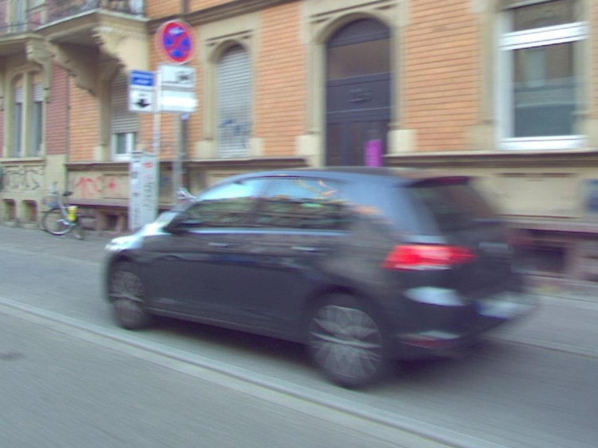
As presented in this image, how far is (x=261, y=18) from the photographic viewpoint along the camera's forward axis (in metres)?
10.7

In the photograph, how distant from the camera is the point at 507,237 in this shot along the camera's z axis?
4.51 m

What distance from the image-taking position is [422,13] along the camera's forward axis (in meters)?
8.38

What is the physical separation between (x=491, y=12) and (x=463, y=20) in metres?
0.37

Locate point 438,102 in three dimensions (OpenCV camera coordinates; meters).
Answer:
(1.79, -1.50, 8.28)

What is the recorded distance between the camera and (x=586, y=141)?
23.6 feet

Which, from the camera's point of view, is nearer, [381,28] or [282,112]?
[381,28]

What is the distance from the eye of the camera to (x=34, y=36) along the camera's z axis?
1533 centimetres

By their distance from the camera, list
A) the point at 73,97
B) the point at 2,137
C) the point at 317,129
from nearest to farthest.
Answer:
1. the point at 317,129
2. the point at 73,97
3. the point at 2,137

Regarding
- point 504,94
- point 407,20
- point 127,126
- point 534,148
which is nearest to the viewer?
point 534,148

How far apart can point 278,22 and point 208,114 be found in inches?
88.7

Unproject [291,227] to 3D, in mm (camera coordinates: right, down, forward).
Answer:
(-42, 23, 4770)

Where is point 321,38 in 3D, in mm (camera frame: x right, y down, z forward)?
(353, -2732, 9805)

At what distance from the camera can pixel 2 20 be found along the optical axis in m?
17.7

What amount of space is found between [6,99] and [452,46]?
1352cm

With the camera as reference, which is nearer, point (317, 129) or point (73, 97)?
point (317, 129)

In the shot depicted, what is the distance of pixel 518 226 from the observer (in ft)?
15.6

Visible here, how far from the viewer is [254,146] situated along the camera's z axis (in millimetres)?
10852

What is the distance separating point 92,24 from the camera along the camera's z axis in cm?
1220

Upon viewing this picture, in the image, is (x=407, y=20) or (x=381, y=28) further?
(x=381, y=28)

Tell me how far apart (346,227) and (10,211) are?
50.1ft

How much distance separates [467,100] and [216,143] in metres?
5.28

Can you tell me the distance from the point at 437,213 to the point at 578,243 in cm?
355
